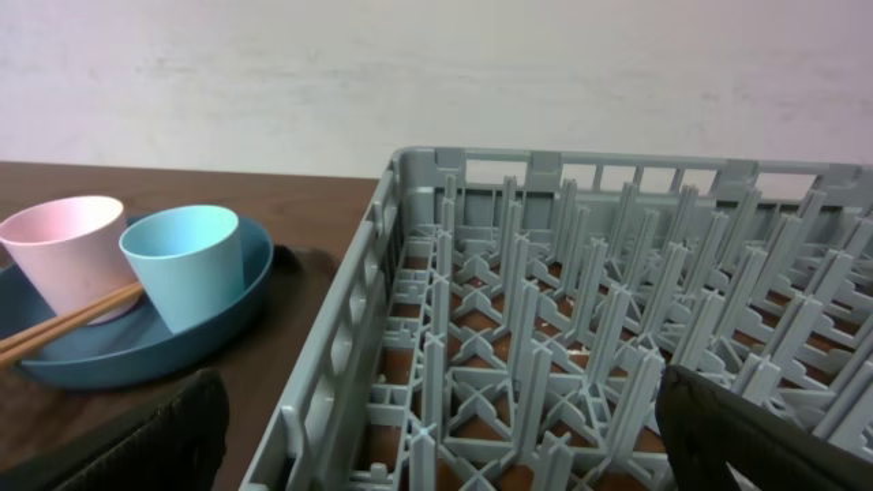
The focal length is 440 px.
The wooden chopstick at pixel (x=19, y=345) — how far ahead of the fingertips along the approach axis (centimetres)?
14.1 cm.

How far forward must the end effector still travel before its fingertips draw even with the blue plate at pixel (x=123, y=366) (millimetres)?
142 mm.

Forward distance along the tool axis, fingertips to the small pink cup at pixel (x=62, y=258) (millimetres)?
198 mm.

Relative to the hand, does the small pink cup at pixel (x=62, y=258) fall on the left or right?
Left.

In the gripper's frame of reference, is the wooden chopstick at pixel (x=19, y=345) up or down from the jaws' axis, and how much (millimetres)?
95 mm down.

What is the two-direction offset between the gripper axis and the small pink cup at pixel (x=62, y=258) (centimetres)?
25.8 cm left / 6.4 cm down.

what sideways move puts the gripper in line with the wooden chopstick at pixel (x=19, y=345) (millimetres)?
249 mm left.

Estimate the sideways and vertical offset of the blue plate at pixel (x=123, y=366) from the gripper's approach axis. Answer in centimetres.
19.2 cm left / 11.1 cm down.

